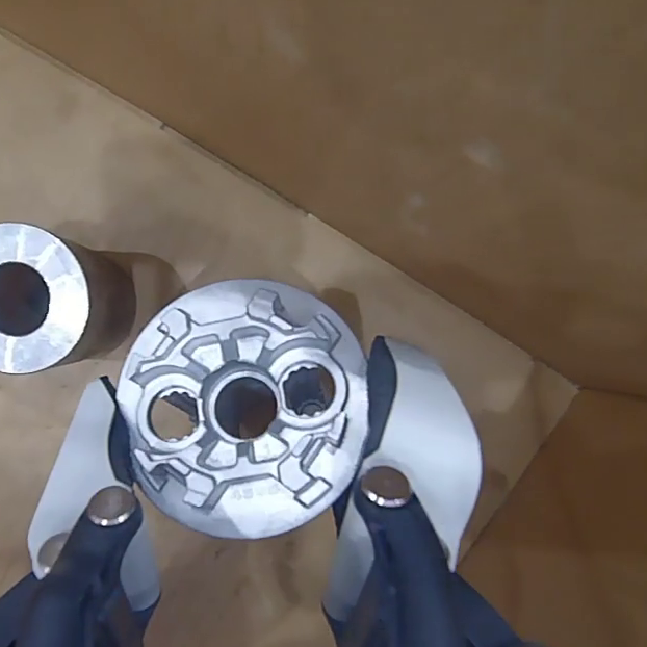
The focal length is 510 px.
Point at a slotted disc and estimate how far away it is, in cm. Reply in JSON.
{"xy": [192, 329], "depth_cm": 11.1}
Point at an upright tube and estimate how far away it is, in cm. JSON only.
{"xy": [18, 313], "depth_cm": 13.7}
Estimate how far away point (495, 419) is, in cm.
18.1
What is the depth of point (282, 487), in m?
0.109
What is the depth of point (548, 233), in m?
0.090
